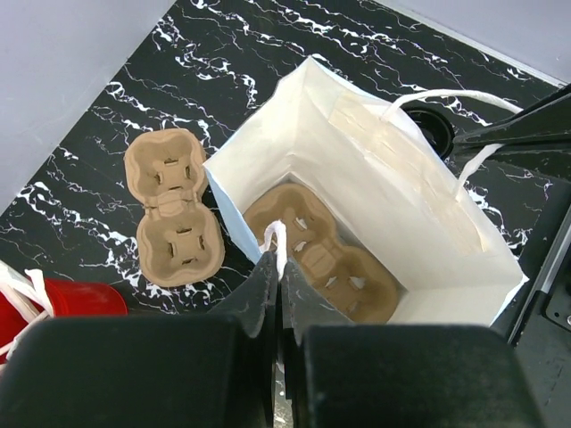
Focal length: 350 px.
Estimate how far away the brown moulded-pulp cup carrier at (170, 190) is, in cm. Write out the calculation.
Actual size ≈ 21.5 cm
Opposite edges: (161, 130), (186, 283)
Size in the image = √((186 - 161)² + (283 - 130)²) = 155 px
Depth = focal length · actual size / size in the image = 350 · 21.5 / 155 = 48.5 cm
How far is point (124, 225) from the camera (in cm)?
52.9
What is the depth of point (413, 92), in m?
0.567
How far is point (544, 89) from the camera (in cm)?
56.1
